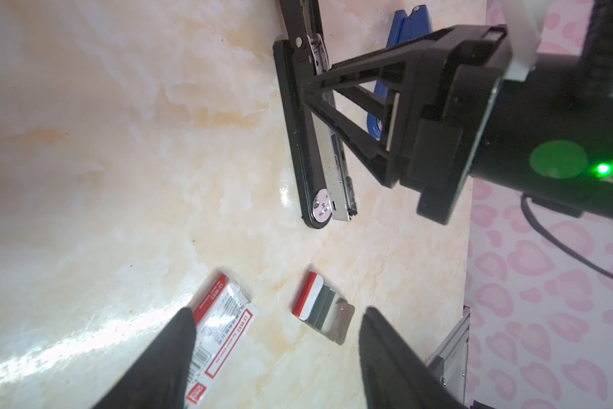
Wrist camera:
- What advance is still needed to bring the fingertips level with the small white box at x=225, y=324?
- 54 millimeters
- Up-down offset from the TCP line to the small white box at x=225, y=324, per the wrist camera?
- down 77 millimeters
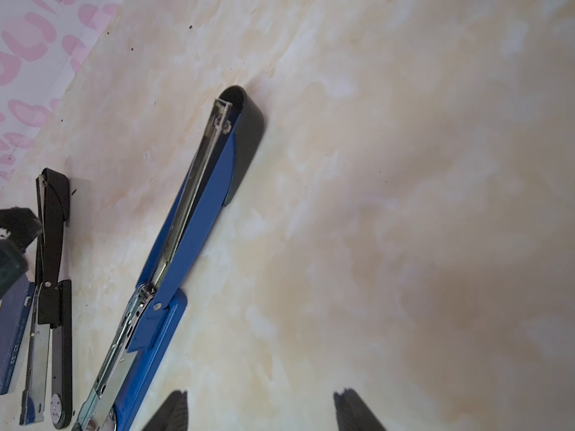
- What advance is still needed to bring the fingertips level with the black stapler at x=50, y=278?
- 216 millimeters
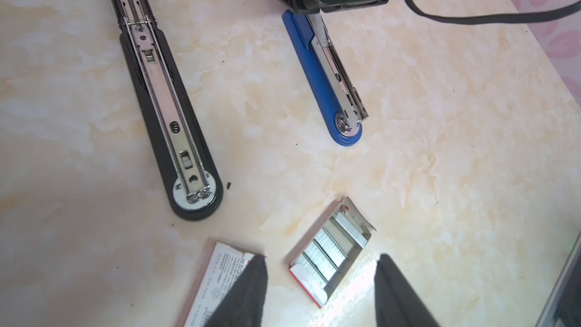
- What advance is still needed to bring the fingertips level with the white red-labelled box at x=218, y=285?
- 44 millimeters
